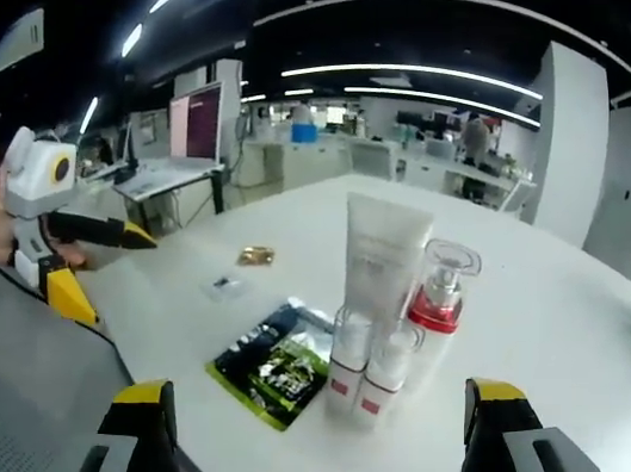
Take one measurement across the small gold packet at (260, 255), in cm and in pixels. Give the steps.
Real span ≈ 7.0 cm
Edge pixels: (237, 256), (273, 255)
Apparent span = sqrt((273 - 237)^2 + (256 - 255)^2) = 36 px
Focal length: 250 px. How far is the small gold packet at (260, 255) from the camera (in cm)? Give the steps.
Distance from the camera = focal length * real span / apparent span = 250 * 7.0 / 36 = 48.6 cm
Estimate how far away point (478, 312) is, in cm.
34.1
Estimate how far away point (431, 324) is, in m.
0.15
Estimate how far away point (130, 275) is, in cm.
39.9
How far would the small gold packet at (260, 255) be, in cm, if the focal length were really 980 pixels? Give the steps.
Distance from the camera = focal length * real span / apparent span = 980 * 7.0 / 36 = 190.6 cm
